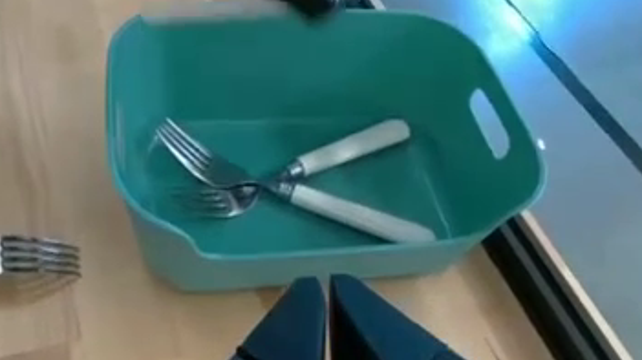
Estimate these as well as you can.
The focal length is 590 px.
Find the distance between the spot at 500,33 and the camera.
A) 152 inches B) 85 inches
B

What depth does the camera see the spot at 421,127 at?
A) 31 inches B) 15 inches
B

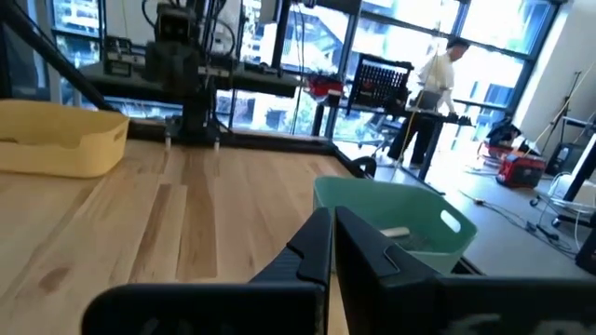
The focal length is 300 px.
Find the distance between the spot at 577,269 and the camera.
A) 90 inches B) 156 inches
A

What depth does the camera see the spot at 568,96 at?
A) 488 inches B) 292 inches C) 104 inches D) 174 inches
D

